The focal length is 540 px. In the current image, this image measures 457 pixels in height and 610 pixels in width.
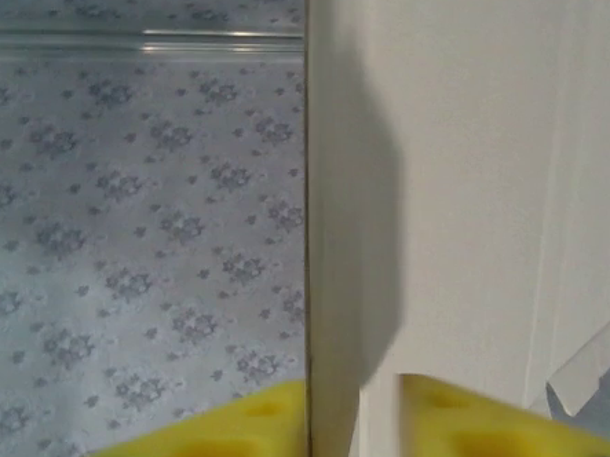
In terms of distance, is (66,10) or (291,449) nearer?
(291,449)

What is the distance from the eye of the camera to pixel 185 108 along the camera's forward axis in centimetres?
68.7

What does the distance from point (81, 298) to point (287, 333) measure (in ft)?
0.76

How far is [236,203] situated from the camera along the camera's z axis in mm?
680

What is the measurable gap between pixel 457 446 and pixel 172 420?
23.16 inches

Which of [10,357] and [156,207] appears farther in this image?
[156,207]

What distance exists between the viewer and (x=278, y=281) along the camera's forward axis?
2.211 ft

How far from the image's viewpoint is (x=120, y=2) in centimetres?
61.9

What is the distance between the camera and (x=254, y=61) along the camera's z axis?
72.8 cm

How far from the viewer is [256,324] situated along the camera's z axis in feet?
2.15

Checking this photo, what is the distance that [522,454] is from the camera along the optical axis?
0.07 metres

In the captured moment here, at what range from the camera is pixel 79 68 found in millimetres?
660

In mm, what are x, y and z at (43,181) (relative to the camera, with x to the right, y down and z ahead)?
(-292, -54, 624)

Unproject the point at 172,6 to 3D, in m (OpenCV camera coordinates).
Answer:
(-0.157, -0.266, 0.641)

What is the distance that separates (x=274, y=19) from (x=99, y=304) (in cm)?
41.2

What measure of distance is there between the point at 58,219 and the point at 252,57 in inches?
12.54

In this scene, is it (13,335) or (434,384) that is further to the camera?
(13,335)
